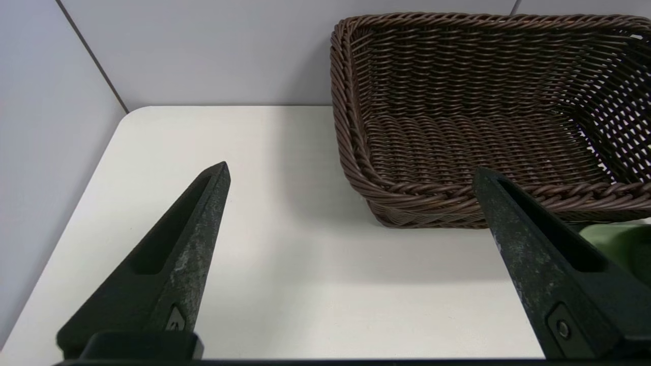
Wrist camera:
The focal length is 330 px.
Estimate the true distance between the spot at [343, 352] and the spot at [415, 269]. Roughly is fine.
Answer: about 9 centimetres
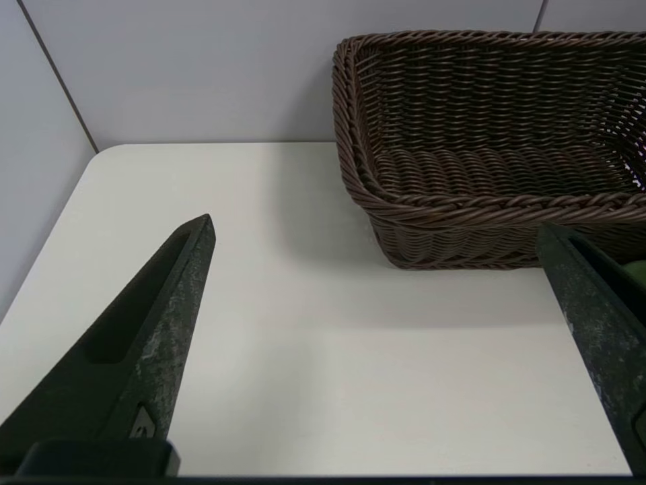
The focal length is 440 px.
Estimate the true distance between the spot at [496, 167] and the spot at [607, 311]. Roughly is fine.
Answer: about 32 centimetres
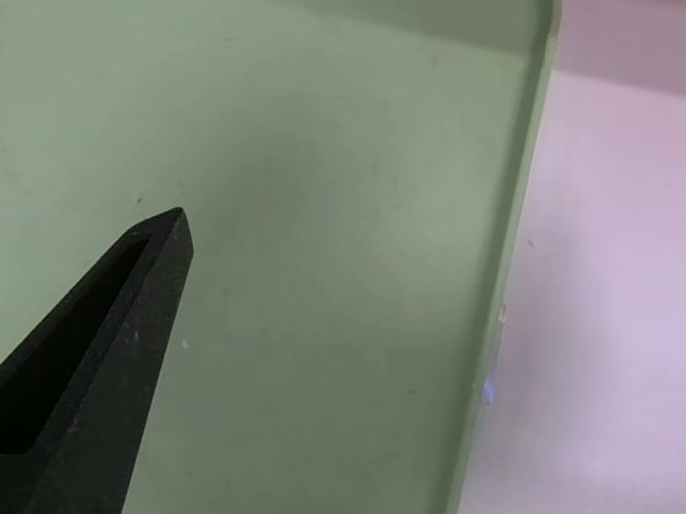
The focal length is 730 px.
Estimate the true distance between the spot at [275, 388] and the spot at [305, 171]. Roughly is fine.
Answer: about 7 centimetres
